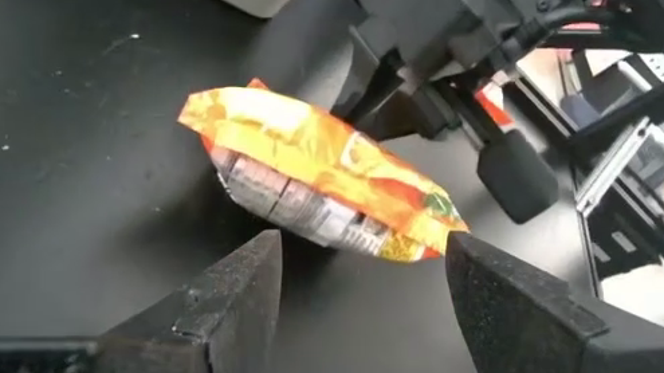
> Quick one: lateral offset from the jaws to the orange Maruchan noodle packet, in cm?
Centering the tool tip on the orange Maruchan noodle packet calls for a sideways translation of 1.6 centimeters to the left.
> What's the along-axis gap between the gripper tips and the orange Maruchan noodle packet, in cm?
For the fingertips to be even with the orange Maruchan noodle packet, the arm must advance 5.1 centimeters.
